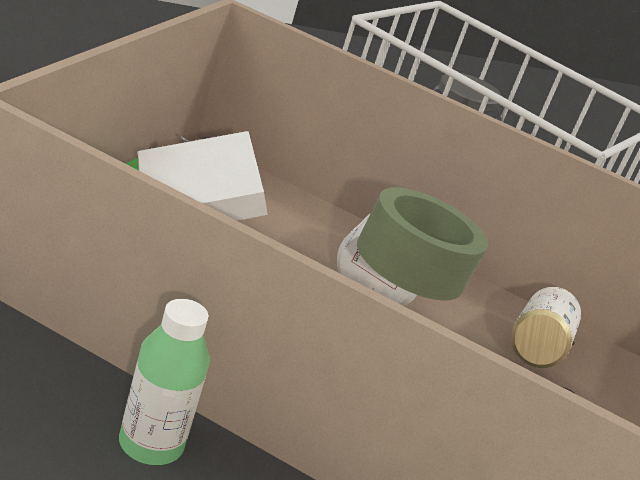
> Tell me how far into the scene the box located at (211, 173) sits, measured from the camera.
About 90 centimetres.
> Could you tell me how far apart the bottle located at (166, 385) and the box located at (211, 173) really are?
approx 25 centimetres
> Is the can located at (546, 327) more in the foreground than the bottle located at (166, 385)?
no
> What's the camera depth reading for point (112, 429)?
I'd say 77 centimetres.
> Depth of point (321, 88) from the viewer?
Roughly 109 centimetres.
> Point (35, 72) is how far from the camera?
Estimated at 84 centimetres.
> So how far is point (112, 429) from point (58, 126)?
approx 28 centimetres
